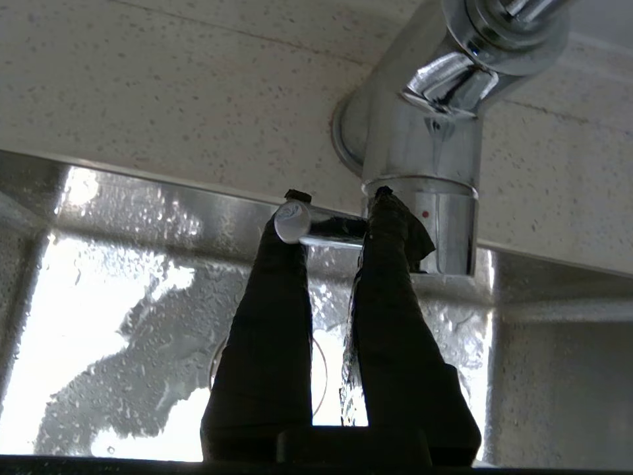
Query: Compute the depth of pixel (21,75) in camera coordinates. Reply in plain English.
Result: It's about 20.0 centimeters away.
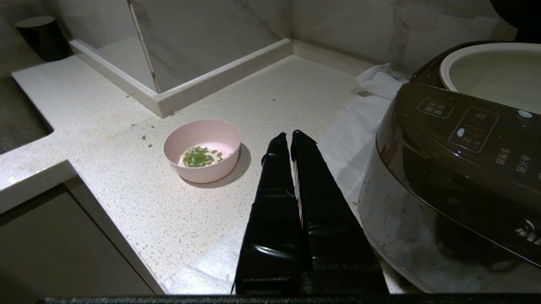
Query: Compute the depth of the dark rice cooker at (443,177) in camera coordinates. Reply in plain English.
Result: It's about 17.6 centimeters away.
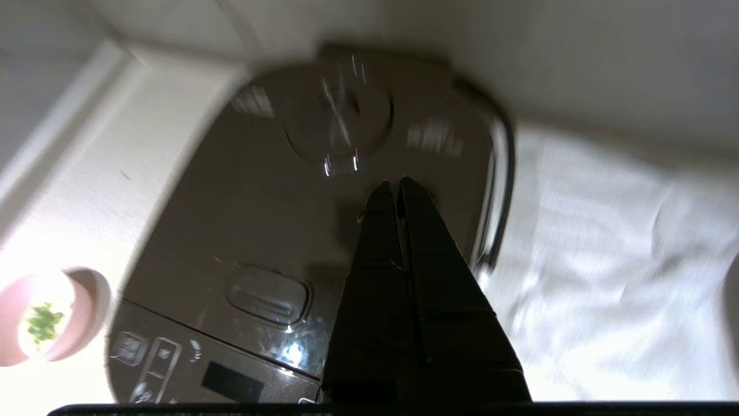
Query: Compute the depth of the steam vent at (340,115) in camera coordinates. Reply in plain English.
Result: It's about 28.7 centimeters away.
